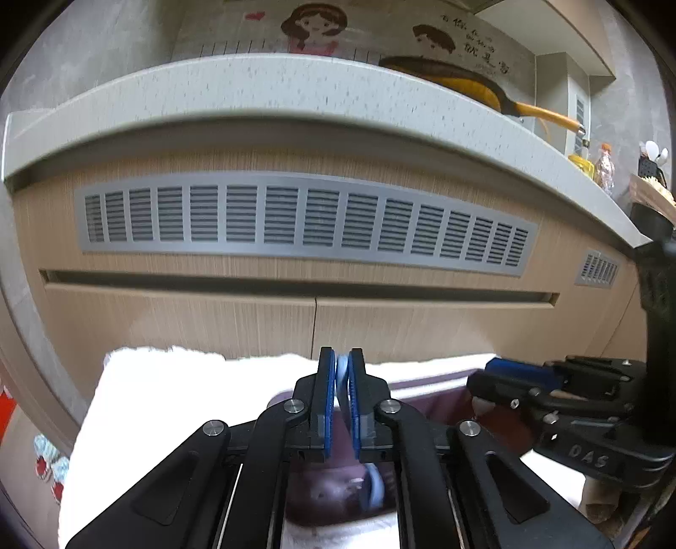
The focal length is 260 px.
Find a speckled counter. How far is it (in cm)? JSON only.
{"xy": [254, 97], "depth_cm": 15.9}
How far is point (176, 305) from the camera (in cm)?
26.1
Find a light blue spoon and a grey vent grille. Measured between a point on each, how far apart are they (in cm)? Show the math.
Light blue spoon: pixel (342, 372), depth ≈ 11.5 cm
Grey vent grille: pixel (304, 220), depth ≈ 24.0 cm
Gap across the image ≈ 10.8 cm
Depth gap = 24.0 − 11.5 = 12.5 cm
Distance = √(gap across the image² + depth gap²) = √(10.8² + 12.5²) = 16.5 cm
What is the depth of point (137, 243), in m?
0.216
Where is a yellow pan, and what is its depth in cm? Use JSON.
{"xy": [465, 85], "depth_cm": 33.0}
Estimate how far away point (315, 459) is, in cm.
6.6
